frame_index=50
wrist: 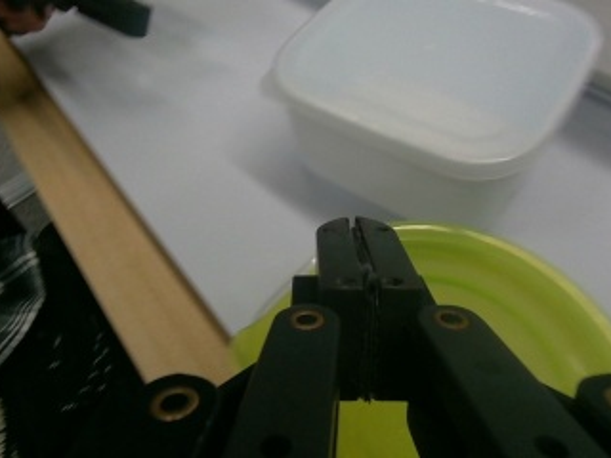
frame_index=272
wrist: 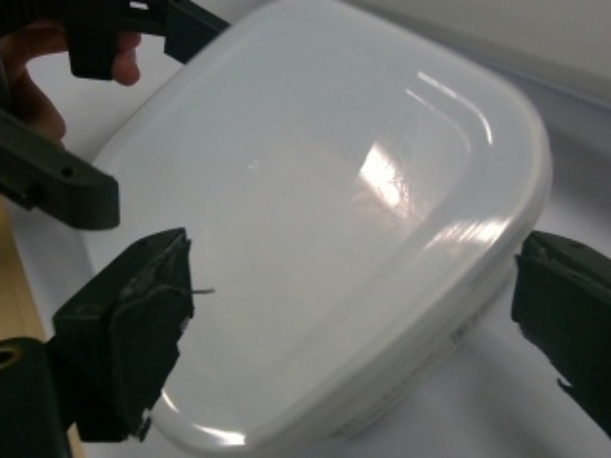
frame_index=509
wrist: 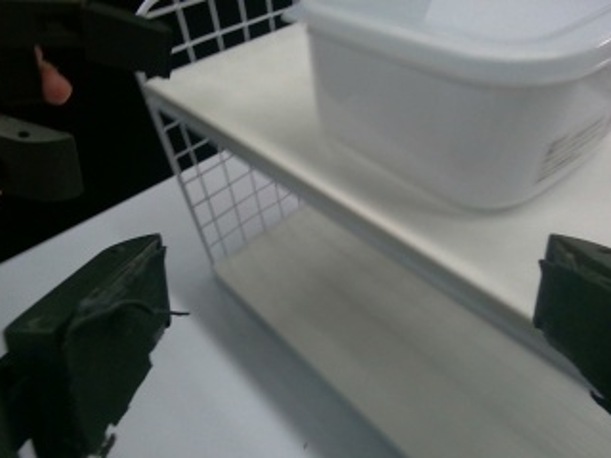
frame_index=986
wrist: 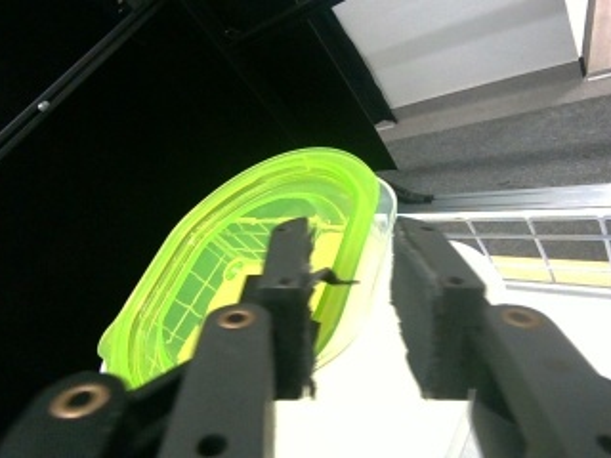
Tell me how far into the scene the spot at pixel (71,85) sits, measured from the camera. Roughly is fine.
Around 1.02 meters.
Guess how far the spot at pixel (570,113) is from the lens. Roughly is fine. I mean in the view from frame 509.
Around 0.13 meters.
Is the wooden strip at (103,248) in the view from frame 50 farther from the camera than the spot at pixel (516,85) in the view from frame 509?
Yep.
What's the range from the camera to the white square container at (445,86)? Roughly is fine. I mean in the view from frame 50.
Around 0.17 meters.
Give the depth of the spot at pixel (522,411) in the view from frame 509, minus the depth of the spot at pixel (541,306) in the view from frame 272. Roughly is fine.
0.19 meters.
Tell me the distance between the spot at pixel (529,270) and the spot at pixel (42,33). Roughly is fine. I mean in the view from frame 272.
Around 0.20 meters.
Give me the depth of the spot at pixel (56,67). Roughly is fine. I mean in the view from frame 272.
Around 0.35 meters.
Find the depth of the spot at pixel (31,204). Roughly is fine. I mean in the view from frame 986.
Around 0.98 meters.
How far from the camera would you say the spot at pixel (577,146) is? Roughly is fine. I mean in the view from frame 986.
Around 1.27 meters.
